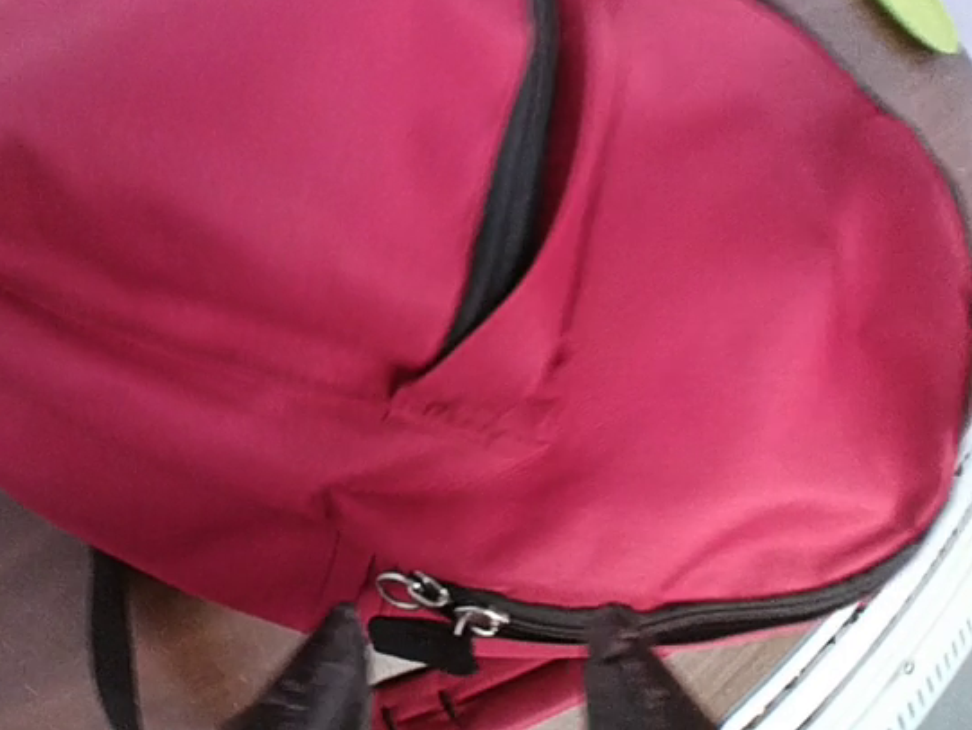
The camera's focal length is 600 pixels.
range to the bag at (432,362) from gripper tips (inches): 2.3
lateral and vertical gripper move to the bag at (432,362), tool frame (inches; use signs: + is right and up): -0.4, 0.9
